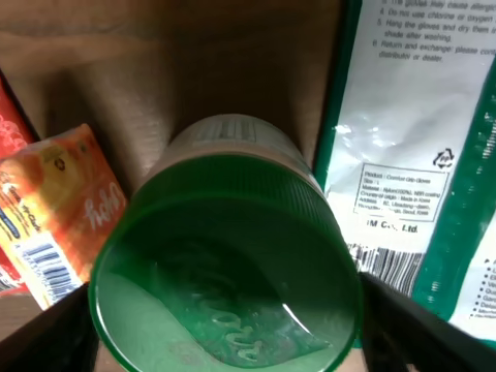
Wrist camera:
Operator: If I want the fingers aimed exactly at the orange box at pixel (47, 196), how do I shift them without going forward?
Robot: Just 0.058 metres left and 0.021 metres up.
Operator: In 3D, how far are the fingertips from the green-lidded jar at pixel (225, 287)?
Robot: 0.020 metres in a straight line.
Operator: With 0.01 metres more along my pointing direction, would I still be short of the orange box at pixel (47, 196)?
Robot: yes
